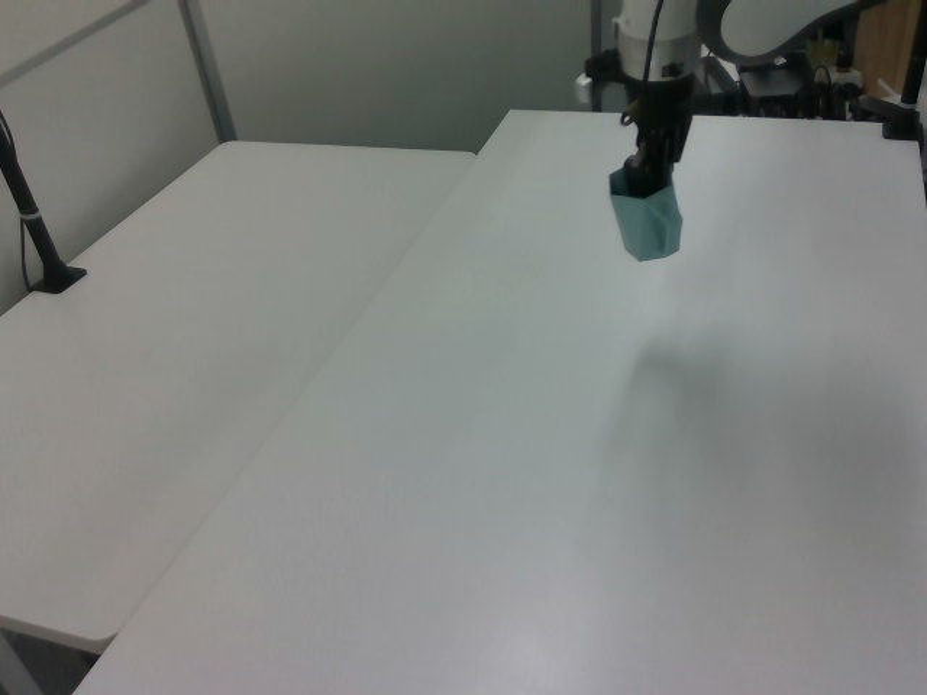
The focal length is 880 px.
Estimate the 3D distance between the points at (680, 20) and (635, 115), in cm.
12.4
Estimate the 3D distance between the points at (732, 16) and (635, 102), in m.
0.199
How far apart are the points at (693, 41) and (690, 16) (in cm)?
2.7
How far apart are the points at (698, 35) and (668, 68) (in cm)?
4.6
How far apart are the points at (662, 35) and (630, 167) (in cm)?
16.1
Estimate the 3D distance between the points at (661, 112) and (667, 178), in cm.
12.3
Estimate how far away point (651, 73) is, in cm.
95.7
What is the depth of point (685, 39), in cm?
93.2
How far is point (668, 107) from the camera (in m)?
0.991
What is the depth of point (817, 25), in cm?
81.9
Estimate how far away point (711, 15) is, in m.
0.827
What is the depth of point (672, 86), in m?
0.979
